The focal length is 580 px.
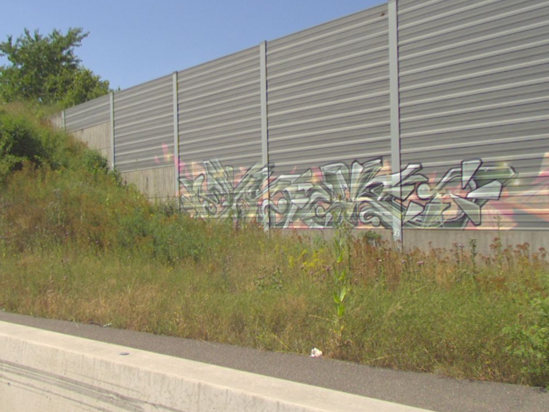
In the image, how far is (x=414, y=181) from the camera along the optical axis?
1308cm

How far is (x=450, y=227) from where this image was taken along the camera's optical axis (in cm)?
1252

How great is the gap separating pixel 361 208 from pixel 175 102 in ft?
25.7

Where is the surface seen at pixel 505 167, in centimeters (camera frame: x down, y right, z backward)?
(-71, 432, -1178)

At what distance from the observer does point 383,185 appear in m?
13.6

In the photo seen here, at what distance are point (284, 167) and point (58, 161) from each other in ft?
31.3

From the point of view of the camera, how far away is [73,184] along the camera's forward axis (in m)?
17.9

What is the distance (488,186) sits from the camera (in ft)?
39.5

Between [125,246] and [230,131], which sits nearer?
[125,246]

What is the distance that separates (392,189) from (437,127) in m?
1.65

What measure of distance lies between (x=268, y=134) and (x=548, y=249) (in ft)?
26.0

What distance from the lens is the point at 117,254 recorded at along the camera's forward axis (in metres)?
13.6

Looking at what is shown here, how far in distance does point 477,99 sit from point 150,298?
298 inches

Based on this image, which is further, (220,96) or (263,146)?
(220,96)

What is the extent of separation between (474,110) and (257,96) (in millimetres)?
6106

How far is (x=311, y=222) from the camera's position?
14.9 metres

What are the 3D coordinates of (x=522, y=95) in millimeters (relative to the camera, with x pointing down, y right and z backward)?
(-1984, 4518, -11545)

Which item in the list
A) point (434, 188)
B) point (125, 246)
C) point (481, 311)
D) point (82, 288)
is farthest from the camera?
point (125, 246)

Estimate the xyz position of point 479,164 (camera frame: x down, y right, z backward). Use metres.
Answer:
(-0.79, 3.96, -12.15)

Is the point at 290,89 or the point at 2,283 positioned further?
the point at 290,89

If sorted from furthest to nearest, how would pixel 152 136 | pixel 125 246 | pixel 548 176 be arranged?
pixel 152 136
pixel 125 246
pixel 548 176

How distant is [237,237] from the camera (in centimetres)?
1375

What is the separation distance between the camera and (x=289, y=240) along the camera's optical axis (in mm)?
14546
